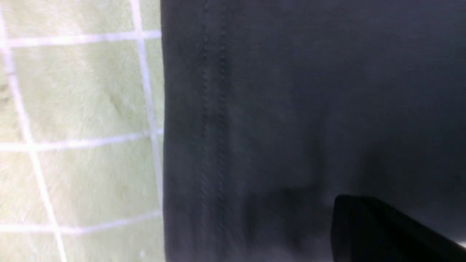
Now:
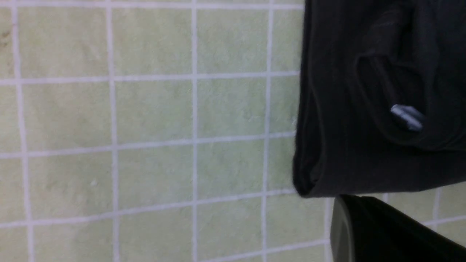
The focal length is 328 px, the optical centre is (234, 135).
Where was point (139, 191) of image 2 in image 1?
out of view
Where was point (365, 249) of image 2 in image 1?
on the gripper
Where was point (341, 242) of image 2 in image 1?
on the gripper
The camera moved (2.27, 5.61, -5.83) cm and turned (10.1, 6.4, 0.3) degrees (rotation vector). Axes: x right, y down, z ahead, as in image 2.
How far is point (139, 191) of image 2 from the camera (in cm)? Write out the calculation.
In image 1: out of view, so can't triangulate
Estimated depth ≈ 20.5 cm
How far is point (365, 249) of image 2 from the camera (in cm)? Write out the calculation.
In image 1: it moves with the camera, so can't triangulate
Estimated depth ≈ 8.3 cm
